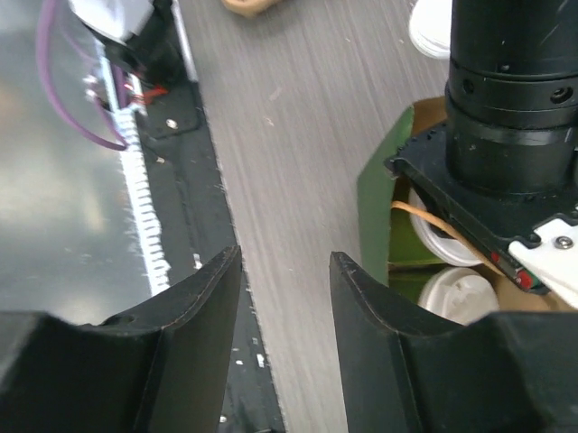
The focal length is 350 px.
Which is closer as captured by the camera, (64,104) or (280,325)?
(280,325)

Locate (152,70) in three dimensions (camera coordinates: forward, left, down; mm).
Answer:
(433, 170, -179)

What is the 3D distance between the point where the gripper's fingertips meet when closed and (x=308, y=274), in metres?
0.32

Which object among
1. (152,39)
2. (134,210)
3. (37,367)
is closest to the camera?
(37,367)

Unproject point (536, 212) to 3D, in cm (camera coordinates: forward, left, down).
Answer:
(14.5, -10.2, -0.2)

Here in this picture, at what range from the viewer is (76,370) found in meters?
0.04

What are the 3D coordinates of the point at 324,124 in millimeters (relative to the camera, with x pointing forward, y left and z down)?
(479, -46, -124)

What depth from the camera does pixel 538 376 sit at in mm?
31

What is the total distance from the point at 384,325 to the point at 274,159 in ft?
1.38

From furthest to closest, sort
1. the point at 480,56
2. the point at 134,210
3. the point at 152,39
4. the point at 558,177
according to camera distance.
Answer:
the point at 134,210 → the point at 152,39 → the point at 558,177 → the point at 480,56

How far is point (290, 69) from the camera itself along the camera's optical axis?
48.8 cm

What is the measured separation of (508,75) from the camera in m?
0.12

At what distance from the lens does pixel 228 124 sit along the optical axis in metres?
0.49

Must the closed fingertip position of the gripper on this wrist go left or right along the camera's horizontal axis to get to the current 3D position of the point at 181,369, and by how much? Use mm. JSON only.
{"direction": "left", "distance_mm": 19}

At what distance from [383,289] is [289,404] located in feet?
1.37

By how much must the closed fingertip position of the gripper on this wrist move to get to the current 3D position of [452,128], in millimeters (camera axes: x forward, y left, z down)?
(3, -73, -56)

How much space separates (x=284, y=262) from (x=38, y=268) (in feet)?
1.12

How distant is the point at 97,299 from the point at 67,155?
0.21 m

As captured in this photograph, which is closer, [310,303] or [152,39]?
[152,39]

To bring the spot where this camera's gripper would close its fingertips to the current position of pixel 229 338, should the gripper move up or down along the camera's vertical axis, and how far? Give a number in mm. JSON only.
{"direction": "down", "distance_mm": 27}

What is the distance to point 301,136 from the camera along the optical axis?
479 mm

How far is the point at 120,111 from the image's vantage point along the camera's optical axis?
49.6 centimetres

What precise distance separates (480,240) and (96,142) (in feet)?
1.66

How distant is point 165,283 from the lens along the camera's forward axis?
0.47m

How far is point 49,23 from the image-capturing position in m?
0.52

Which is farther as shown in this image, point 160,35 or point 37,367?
point 160,35

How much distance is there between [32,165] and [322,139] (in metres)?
0.41
